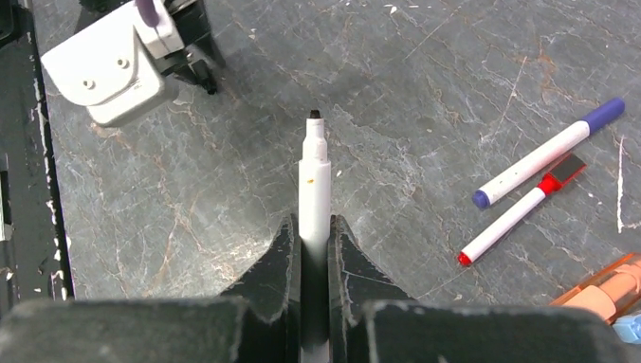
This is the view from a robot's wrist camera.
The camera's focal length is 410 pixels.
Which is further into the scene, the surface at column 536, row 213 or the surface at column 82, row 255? surface at column 82, row 255
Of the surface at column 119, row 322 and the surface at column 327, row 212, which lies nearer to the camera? surface at column 119, row 322
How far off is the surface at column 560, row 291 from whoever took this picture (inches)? 9.9
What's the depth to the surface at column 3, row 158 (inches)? 14.9
